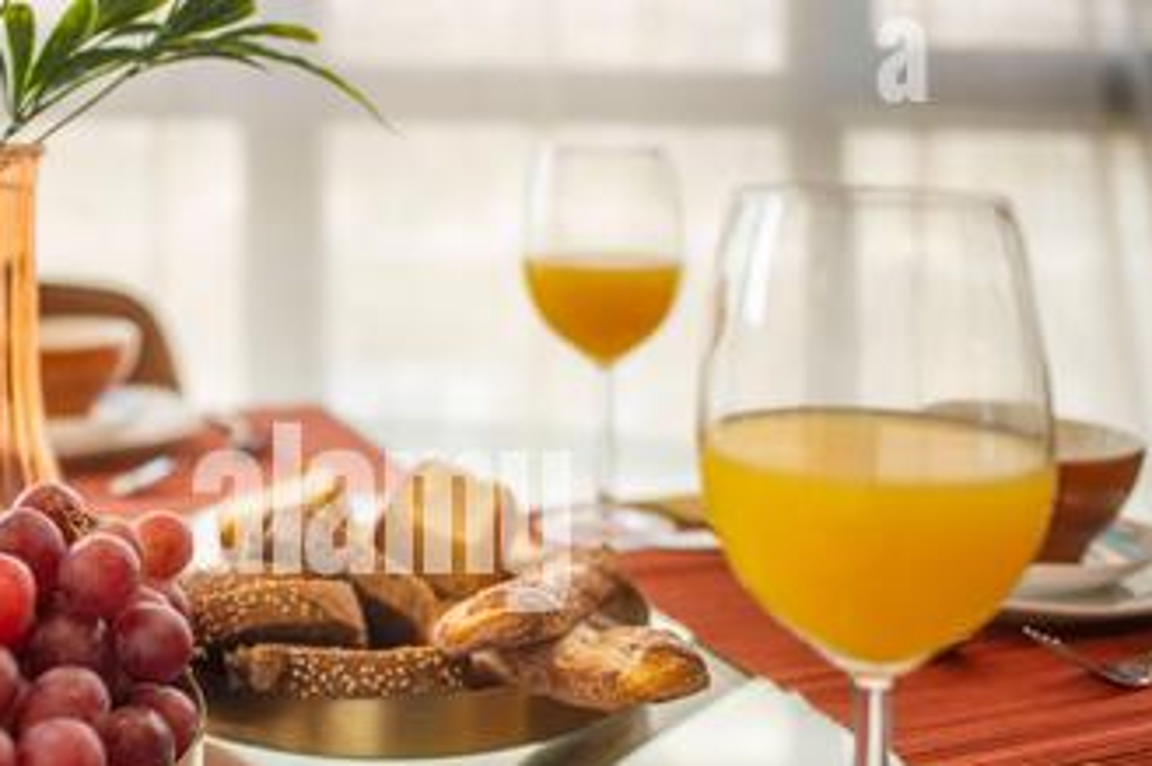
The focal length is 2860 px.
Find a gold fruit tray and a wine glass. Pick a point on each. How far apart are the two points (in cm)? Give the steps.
Gold fruit tray: pixel (393, 722), depth ≈ 94.1 cm
Wine glass: pixel (877, 522), depth ≈ 76.1 cm
Offset in the image plane ≈ 14.3 cm
Depth offset = 94.1 − 76.1 = 18.0 cm
Straight-line distance = √(offset in the image plane² + depth offset²) = √(14.3² + 18.0²) = 23.0 cm
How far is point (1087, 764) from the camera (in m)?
0.934
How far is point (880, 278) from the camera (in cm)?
76.8
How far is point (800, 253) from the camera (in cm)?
77.2
